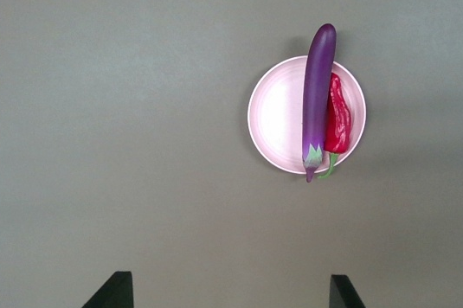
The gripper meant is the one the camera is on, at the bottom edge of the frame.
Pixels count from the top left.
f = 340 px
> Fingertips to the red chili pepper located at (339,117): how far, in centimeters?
43.7 centimeters.
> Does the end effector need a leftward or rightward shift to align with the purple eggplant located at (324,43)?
Right.
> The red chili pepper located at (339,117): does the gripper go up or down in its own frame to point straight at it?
Up.
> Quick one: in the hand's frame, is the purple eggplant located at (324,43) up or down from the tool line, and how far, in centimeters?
Up by 21.4 centimeters.
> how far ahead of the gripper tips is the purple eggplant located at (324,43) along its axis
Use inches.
13.5 inches.
